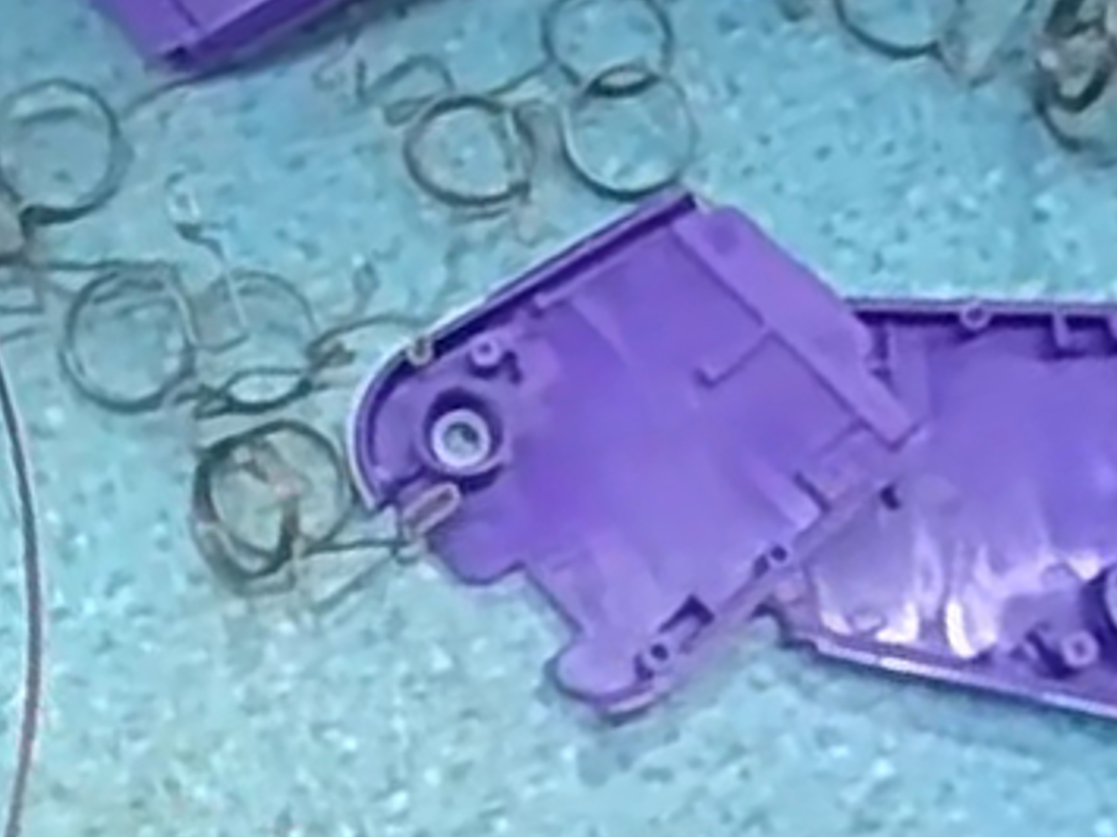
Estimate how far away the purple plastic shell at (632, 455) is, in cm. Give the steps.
Edge pixels: (462, 581), (801, 264)
True size ≈ 6.0 cm
Size in the image = √((801 − 462)² + (581 − 264)²) = 464 px
Focal length ≈ 2230 px
Depth = focal length × true size ÷ size in the image = 2230 × 6.0 ÷ 464 = 28.8 cm
